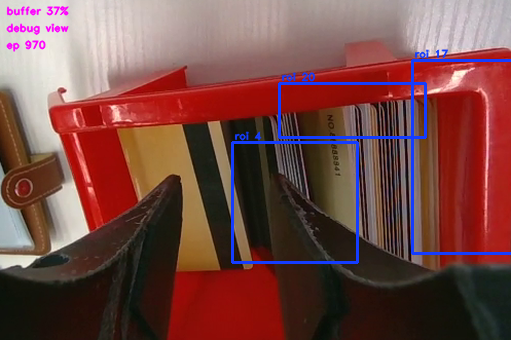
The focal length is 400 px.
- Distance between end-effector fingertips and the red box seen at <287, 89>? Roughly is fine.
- 5 centimetres
